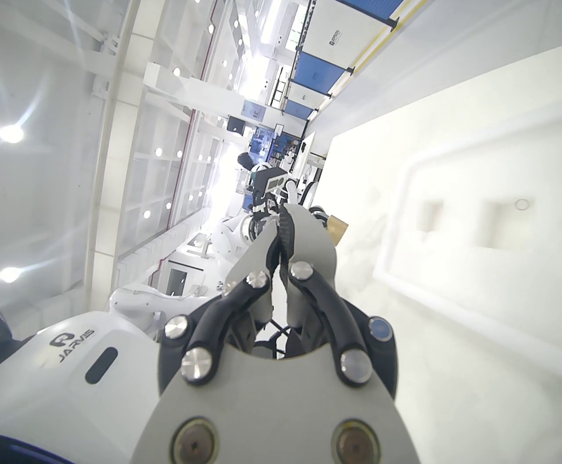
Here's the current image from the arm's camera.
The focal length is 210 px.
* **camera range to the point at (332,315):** 0.07 m
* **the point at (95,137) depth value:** 3.07 m
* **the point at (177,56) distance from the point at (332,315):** 5.40 m
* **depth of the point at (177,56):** 3.87 m
